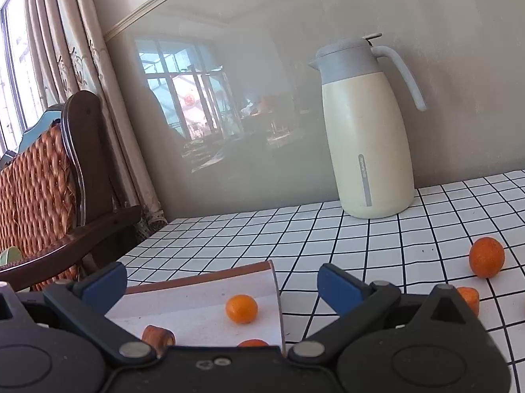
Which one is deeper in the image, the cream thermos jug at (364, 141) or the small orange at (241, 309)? the cream thermos jug
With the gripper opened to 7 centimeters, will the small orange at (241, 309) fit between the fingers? yes
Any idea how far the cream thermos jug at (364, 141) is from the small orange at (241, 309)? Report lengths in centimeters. approximately 28.5 centimeters
